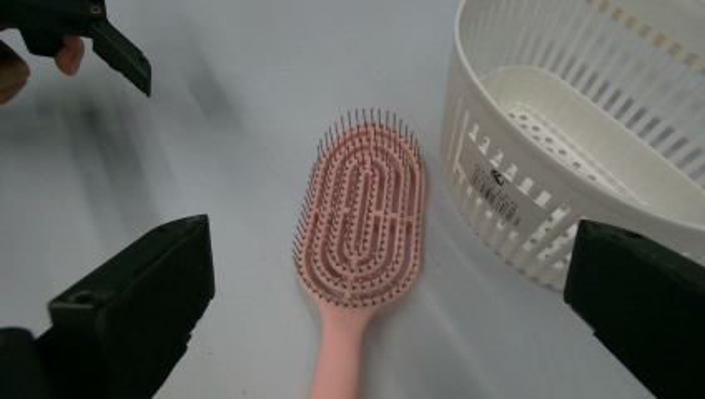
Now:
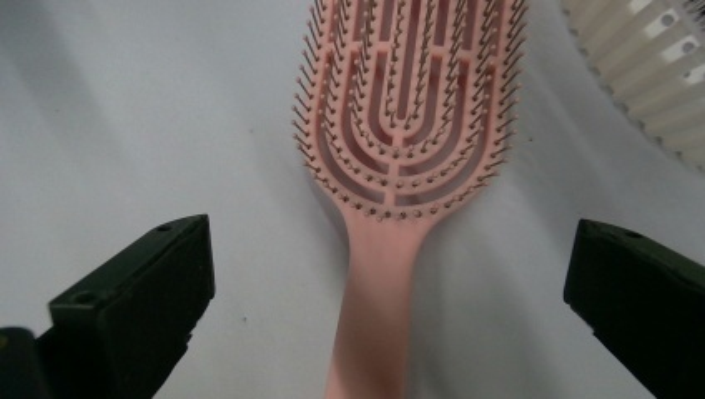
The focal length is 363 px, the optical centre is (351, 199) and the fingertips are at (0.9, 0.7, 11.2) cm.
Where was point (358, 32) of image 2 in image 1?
[332, 202]
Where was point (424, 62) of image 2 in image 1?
[370, 219]
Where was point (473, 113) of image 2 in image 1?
[399, 247]
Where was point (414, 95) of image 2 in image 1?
[364, 236]
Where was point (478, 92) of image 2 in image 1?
[402, 235]
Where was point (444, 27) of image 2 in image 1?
[381, 200]
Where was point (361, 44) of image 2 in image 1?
[333, 209]
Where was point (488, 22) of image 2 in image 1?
[406, 197]
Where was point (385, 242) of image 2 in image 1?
[345, 322]
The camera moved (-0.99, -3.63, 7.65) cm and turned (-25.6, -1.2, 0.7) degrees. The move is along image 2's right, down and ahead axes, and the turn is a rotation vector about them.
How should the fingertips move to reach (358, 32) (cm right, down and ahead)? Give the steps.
Same point in image 1: (332, 202)
Lens distortion: small
Without the rotation = (332, 202) rotated by (25.6, 1.2, -0.7) degrees = (337, 29)
Disparity in x = 337 - 358 = -21 px
Pixels from centre = 337 - 351 = -14 px
Depth = (focal length · move right - pixels from centre · move ahead) / disparity = (363 · (-0.99) - (-14) · 7.65) / (-21) = (-359.37 - (-107.1)) / (-21) = -252.27 / (-21) = 12.0 cm
Right of the camera = (x - centre x) · depth / focal length = (358 - 351) · 12.0 / 363 = 0.2 cm
Down from the camera = (y - centre y) · depth / focal length = (32 - 199) · 12.0 / 363 = -5.5 cm
Offset = (right, down, depth) - fingertips = (0.2, -5.5, 12.0) - (0.9, 0.7, 11.2) = (-0.7, -6.2, 0.8) cm
If I closed now, would that point be between the fingertips? no
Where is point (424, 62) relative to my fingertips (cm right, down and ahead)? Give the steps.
Same point in image 1: (370, 219)
Lens distortion: small
Without the rotation = (370, 219) rotated by (25.6, 1.2, -0.7) degrees = (379, 49)
Disparity in x = 379 - 424 = -45 px
Pixels from centre = 379 - 351 = 28 px
Depth = (focal length · move right - pixels from centre · move ahead) / disparity = (363 · (-0.99) - 28 · 7.65) / (-45) = (-359.37 - 214.2) / (-45) = -573.57 / (-45) = 12.7 cm
Right of the camera = (x - centre x) · depth / focal length = (424 - 351) · 12.7 / 363 = 2.6 cm
Down from the camera = (y - centre y) · depth / focal length = (62 - 199) · 12.7 / 363 = -4.8 cm
Offset = (right, down, depth) - fingertips = (2.6, -4.8, 12.7) - (0.9, 0.7, 11.2) = (1.7, -5.5, 1.5) cm
If I closed now, would that point be between the fingertips? no
